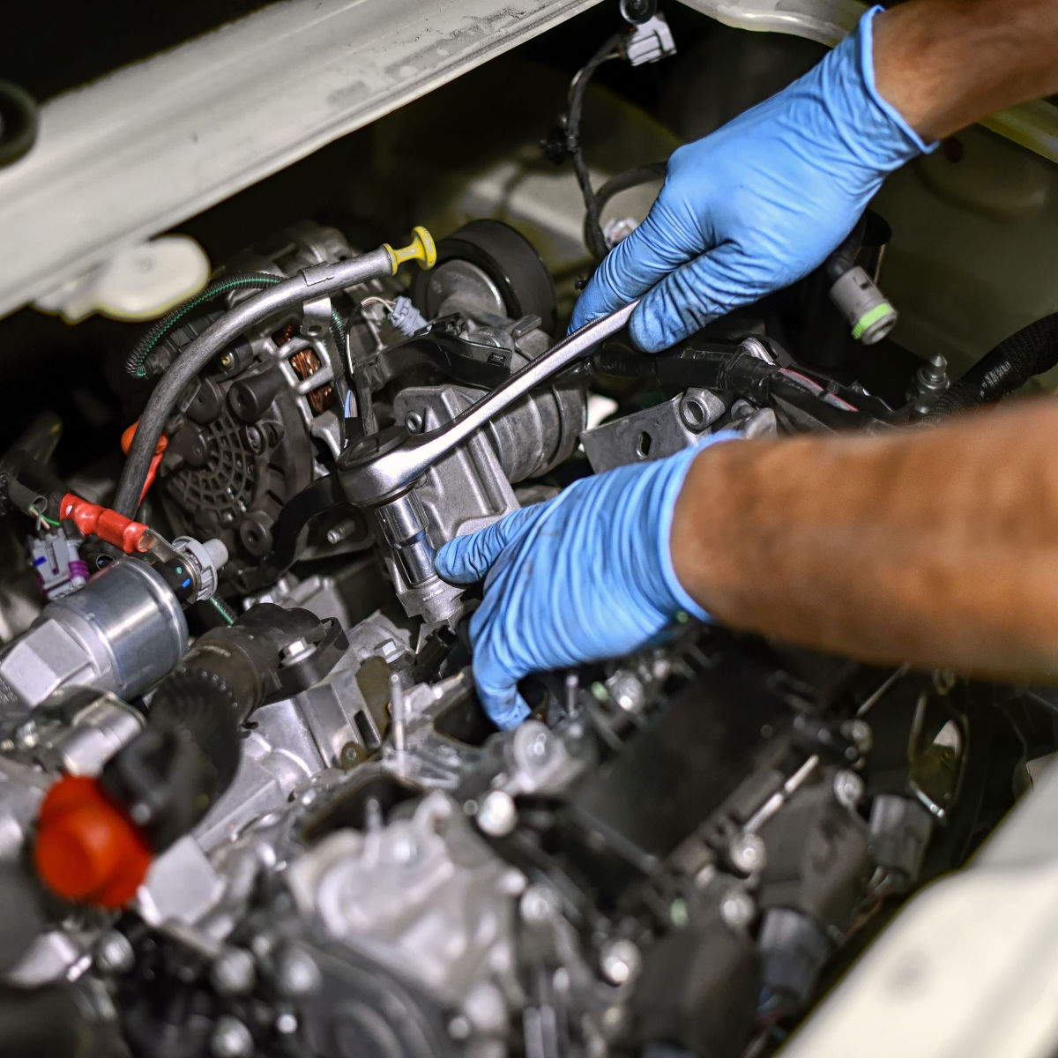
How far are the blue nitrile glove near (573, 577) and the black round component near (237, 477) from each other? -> That's roughly 238 millimeters.
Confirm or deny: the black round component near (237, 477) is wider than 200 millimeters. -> nope
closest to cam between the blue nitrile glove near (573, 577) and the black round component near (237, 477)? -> The blue nitrile glove is closer to the camera.
